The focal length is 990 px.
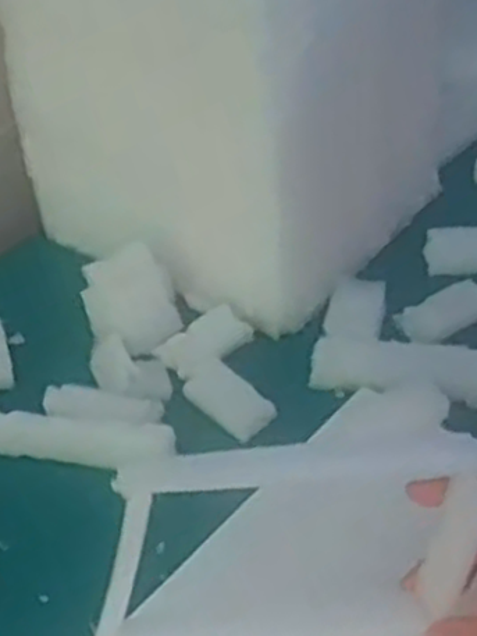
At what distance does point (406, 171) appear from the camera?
68.3 cm

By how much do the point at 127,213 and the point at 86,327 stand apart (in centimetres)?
7.9

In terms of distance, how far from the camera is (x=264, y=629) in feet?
1.45

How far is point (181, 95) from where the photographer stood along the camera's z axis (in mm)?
574

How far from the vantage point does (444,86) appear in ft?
2.31

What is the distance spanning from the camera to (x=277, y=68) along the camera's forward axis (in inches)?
20.85

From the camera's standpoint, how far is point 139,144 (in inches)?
24.19

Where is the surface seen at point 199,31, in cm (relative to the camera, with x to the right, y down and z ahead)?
(-1.9, -14.8, 54.0)

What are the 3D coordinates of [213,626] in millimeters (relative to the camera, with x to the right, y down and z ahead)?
(-12, 144, 449)

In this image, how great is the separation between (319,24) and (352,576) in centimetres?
29.1

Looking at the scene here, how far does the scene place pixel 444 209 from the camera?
2.414 feet

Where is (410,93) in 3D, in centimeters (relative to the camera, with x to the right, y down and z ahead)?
(11.3, -14.4, 65.9)

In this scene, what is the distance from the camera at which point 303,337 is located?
24.63 inches

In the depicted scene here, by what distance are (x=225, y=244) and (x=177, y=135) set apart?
69 millimetres

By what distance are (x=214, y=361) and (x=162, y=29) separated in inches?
7.39

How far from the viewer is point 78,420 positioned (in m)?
0.56
